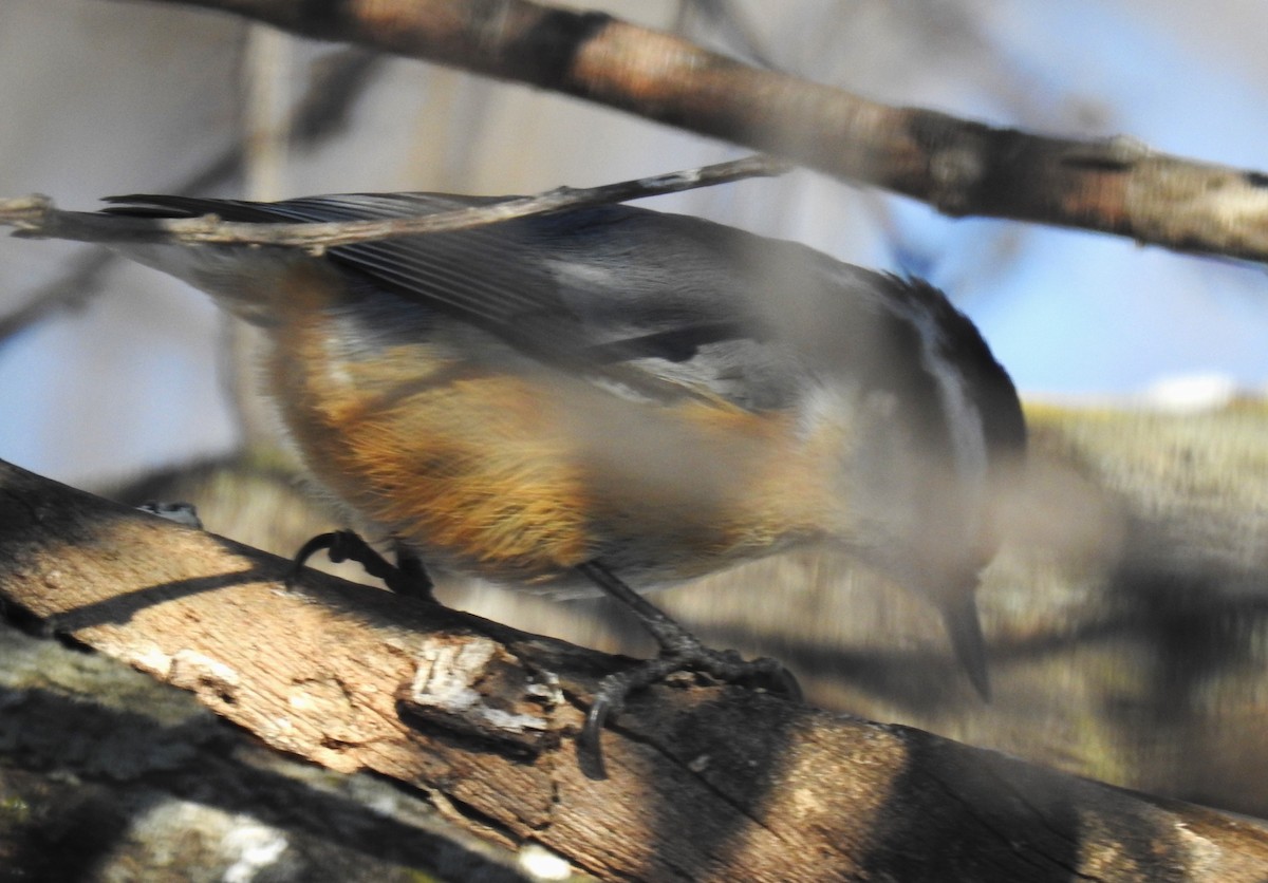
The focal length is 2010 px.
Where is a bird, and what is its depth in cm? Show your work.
Position in the image: (622, 401)
Endpoints: (115, 243), (1003, 484)
Apparent size = √((1003 − 115)² + (484 − 243)²) = 920 px
Actual size ≈ 9.6 cm
Distance = focal length × actual size ÷ apparent size = 2010 × 9.6 ÷ 920 = 21.0 cm
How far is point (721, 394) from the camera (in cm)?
20.8
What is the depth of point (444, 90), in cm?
25.0
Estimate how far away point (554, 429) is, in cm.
20.5
